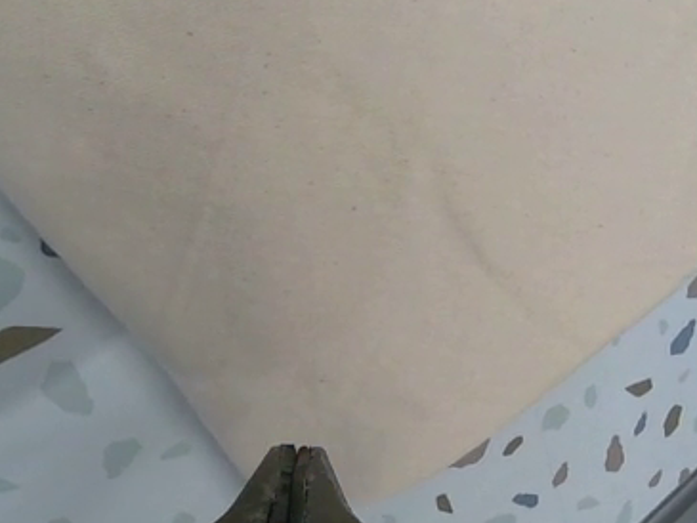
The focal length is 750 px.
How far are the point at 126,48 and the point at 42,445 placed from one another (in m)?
0.102

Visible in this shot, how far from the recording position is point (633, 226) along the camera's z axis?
0.197 meters

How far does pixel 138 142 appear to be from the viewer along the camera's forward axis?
0.482 feet

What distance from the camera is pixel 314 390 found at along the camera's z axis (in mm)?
178

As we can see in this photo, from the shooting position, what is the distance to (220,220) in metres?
0.157

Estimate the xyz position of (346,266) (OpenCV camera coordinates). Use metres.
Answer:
(0.000, 0.001, 0.168)

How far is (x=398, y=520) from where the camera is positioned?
26.0cm

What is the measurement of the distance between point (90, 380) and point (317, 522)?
106 mm

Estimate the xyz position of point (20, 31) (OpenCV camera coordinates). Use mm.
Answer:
(-58, -41, 135)

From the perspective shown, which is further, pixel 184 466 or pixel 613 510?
pixel 613 510

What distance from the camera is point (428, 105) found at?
0.170 metres

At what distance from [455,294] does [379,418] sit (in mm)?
36

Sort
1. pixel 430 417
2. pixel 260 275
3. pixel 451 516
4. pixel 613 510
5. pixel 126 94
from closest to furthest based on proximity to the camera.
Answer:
pixel 126 94 < pixel 260 275 < pixel 430 417 < pixel 451 516 < pixel 613 510

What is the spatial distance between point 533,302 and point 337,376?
0.053m

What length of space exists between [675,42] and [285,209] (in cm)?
11.5

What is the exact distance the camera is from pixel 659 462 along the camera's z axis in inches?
13.68

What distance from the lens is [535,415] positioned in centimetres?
28.6

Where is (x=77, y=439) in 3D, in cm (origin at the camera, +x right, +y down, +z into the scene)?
(-7.0, 4.6, 18.7)

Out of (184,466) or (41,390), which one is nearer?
(41,390)

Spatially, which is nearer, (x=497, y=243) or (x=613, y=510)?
(x=497, y=243)

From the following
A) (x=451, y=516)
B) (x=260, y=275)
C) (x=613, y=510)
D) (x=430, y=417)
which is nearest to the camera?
(x=260, y=275)

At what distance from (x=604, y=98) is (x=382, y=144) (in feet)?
0.210

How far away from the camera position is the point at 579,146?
0.188 m
